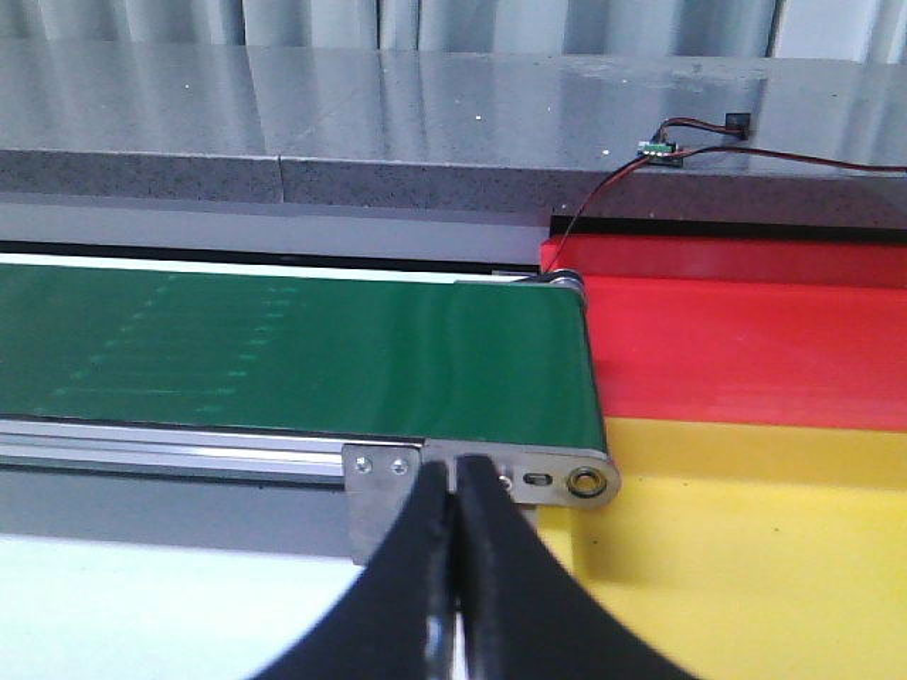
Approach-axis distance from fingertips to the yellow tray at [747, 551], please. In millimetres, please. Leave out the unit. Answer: 170
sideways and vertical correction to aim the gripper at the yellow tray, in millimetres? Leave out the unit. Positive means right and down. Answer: 133, 141
